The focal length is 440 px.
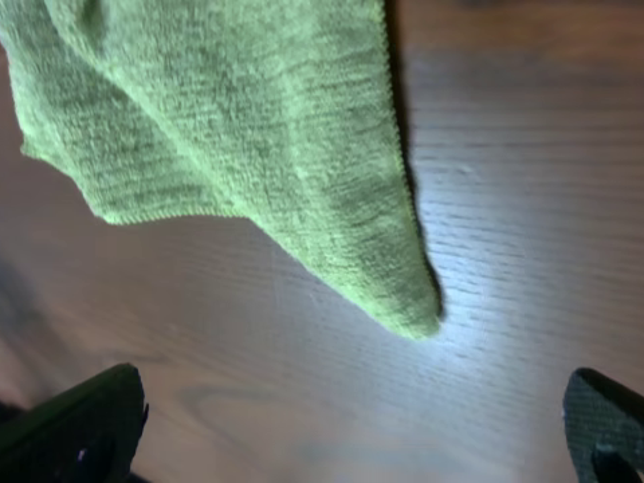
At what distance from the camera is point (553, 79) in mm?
117

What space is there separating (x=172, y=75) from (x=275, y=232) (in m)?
0.067

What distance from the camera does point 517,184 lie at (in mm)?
135

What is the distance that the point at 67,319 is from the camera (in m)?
0.350

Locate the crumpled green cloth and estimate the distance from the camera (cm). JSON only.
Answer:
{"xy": [220, 134], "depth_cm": 16.0}

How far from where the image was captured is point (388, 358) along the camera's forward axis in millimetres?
199

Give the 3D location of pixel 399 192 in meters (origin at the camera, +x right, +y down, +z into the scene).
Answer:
(0.027, -0.017, 0.150)

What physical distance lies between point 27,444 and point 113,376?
23mm

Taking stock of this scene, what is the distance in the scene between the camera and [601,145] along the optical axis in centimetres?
11.8

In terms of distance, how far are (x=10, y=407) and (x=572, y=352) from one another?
637 millimetres

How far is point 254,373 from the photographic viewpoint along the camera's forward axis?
0.847 feet

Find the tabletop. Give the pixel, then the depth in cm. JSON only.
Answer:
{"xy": [595, 242], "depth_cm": 13.1}

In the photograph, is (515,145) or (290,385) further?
(290,385)

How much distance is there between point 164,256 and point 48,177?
9.0 centimetres

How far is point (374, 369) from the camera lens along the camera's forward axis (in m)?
0.207

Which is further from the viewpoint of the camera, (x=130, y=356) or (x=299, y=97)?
(x=130, y=356)

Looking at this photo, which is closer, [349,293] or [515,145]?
[515,145]

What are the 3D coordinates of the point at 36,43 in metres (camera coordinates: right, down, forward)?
(-0.111, -0.078, 0.176)

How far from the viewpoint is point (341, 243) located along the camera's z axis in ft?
0.515
